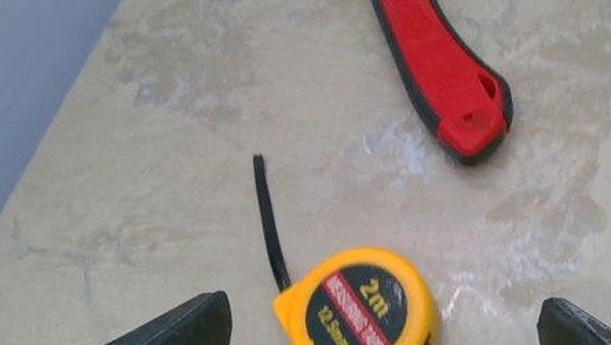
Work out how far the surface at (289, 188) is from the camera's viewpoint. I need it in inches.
11.4 in or so.

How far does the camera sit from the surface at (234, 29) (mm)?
368 mm from the camera.

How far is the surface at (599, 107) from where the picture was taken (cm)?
25.2 cm.

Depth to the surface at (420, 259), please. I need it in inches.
9.7 in from the camera.

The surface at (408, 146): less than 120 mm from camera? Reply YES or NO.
NO

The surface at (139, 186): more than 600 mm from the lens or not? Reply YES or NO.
NO

